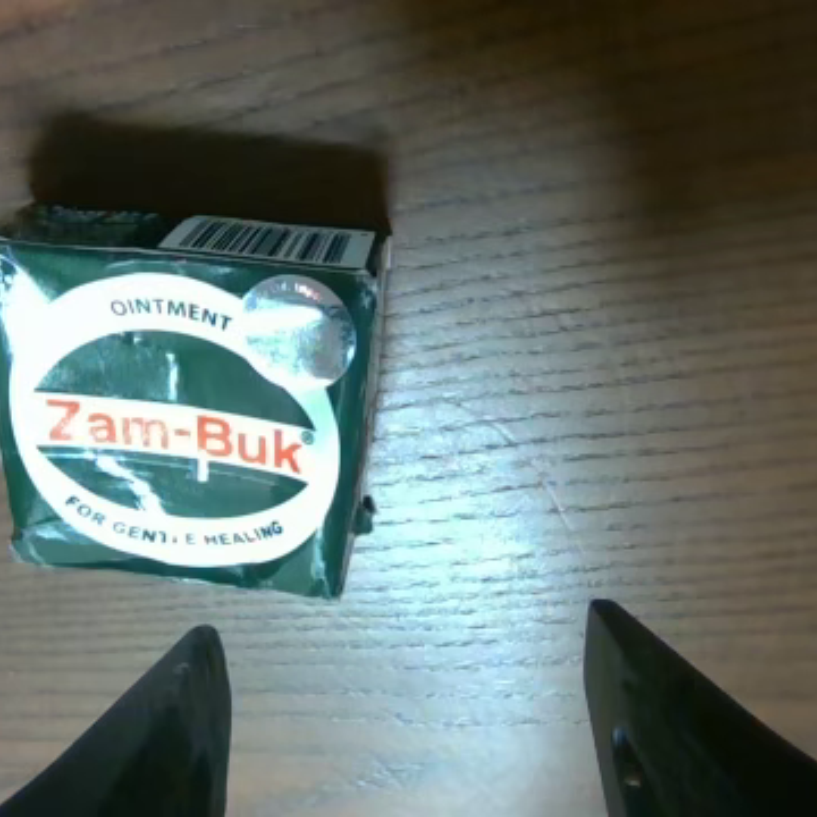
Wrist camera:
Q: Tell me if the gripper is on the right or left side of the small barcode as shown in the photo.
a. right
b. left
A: a.
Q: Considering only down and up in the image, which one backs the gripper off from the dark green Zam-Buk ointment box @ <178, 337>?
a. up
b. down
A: b.
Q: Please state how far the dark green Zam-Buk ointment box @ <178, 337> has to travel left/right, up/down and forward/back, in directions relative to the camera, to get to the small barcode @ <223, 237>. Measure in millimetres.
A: right by 4 millimeters, up by 15 millimeters and forward by 9 millimeters
